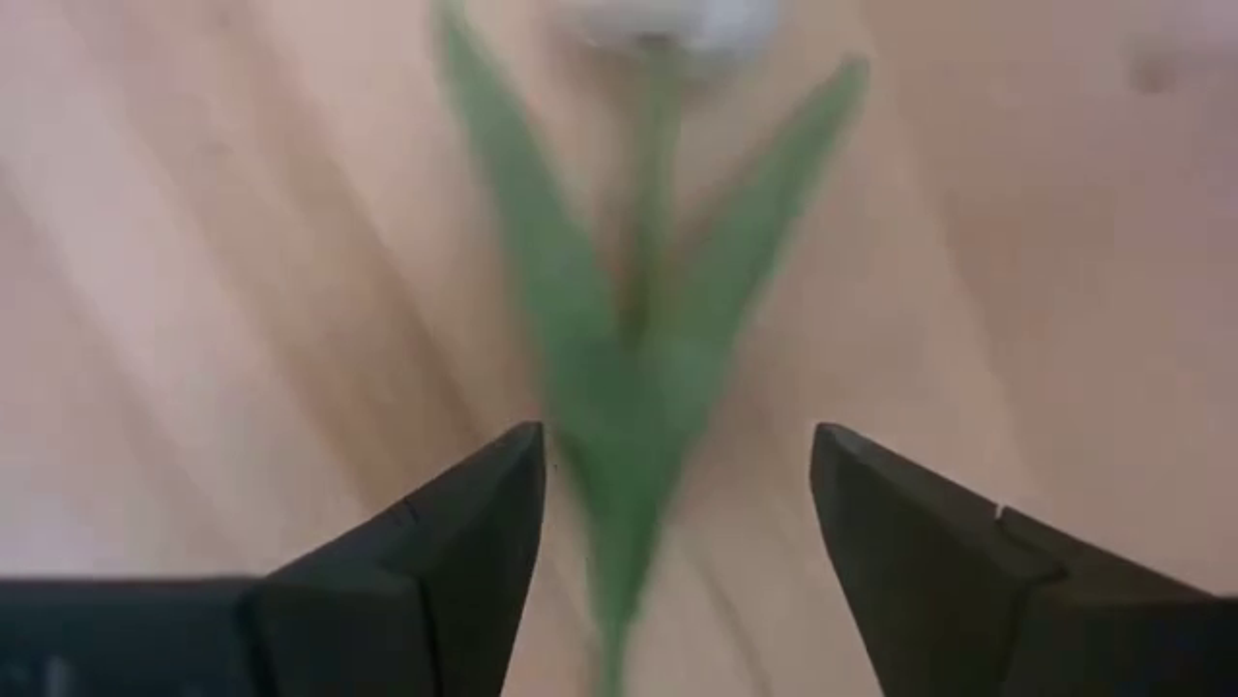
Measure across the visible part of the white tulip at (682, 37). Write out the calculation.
Real size ≈ 3.2 cm
Edges: (583, 37), (766, 37)
Size in the image = 766 − 583 = 183 px
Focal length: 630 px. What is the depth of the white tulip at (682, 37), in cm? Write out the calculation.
Distance from the camera = focal length × real size ÷ size in the image = 630 × 3.2 ÷ 183 = 11.0 cm
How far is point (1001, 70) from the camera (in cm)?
11.4
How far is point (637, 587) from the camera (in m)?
0.119
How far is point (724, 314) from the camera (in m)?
0.114
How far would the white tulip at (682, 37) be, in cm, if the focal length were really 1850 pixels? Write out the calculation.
Distance from the camera = focal length × real size ÷ size in the image = 1850 × 3.2 ÷ 183 = 32.3 cm
